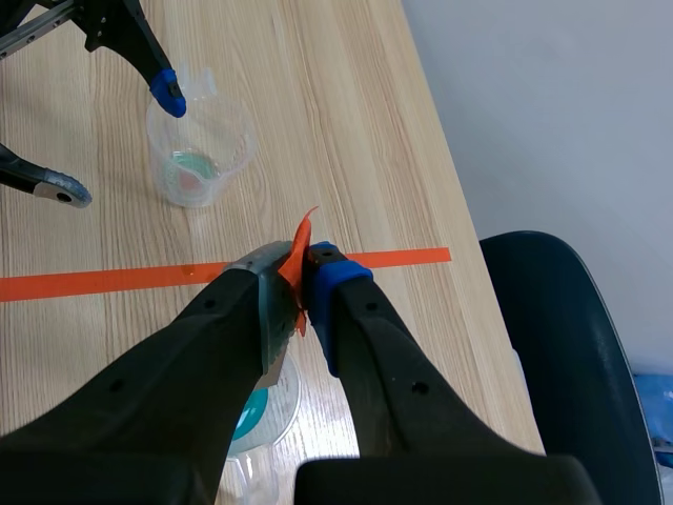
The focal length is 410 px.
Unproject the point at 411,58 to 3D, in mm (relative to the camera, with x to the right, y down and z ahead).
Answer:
(113, -315, 672)

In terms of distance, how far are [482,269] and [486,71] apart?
1.799 ft

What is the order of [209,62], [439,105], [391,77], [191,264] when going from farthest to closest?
[439,105]
[391,77]
[209,62]
[191,264]

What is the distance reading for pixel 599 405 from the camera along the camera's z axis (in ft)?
1.743

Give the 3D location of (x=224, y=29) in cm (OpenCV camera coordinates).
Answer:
(-15.0, -28.0, 51.7)

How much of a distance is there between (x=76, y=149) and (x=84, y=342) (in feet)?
0.603

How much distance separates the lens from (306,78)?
553 millimetres

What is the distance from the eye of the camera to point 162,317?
14.80 inches

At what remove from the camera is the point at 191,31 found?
494mm

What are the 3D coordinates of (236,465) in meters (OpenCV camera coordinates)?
(-0.096, 0.193, 0.366)

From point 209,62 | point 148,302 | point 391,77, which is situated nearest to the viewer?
point 148,302

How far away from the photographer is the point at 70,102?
1.318 feet

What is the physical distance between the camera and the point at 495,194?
118.5 centimetres

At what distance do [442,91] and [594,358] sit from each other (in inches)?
27.51

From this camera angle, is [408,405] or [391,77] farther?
[391,77]

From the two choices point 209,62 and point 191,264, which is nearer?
point 191,264

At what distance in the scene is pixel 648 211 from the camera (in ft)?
3.386

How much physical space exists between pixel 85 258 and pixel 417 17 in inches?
32.08

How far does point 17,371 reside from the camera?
12.41 inches

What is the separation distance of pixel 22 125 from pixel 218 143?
0.584 feet

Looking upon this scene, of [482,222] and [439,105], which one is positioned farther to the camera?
[482,222]

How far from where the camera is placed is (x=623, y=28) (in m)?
0.749

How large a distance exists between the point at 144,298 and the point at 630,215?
3.824 ft
